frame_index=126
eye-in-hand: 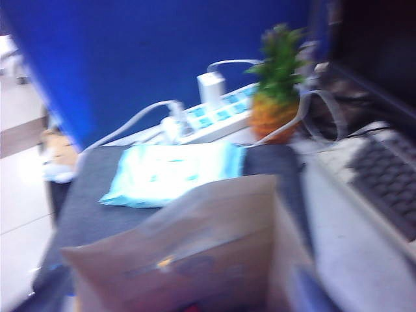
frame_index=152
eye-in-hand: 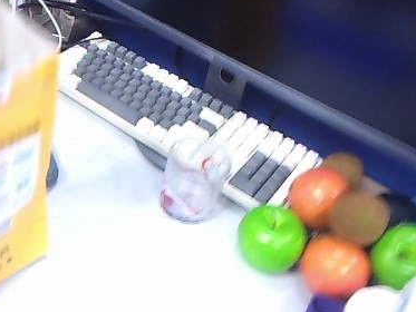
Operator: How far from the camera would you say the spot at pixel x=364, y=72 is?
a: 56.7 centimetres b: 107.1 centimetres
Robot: a: 56.7 centimetres
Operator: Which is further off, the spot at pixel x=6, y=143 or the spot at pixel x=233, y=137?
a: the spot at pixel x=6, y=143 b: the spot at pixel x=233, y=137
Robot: b: the spot at pixel x=233, y=137
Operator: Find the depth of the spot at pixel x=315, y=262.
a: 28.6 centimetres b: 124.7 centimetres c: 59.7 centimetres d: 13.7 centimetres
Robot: c: 59.7 centimetres
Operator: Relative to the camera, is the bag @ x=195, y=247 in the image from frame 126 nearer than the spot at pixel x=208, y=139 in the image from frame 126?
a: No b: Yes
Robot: b: Yes
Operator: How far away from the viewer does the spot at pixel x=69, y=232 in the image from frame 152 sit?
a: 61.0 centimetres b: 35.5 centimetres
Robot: a: 61.0 centimetres
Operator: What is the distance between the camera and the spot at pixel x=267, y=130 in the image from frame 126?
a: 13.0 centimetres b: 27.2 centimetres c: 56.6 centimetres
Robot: c: 56.6 centimetres
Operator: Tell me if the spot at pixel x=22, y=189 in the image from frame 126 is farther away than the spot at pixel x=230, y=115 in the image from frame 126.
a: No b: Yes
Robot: b: Yes
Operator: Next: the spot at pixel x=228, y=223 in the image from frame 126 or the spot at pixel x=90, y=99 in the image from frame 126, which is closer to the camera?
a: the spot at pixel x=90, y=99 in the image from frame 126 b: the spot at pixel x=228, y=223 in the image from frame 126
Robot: b: the spot at pixel x=228, y=223 in the image from frame 126
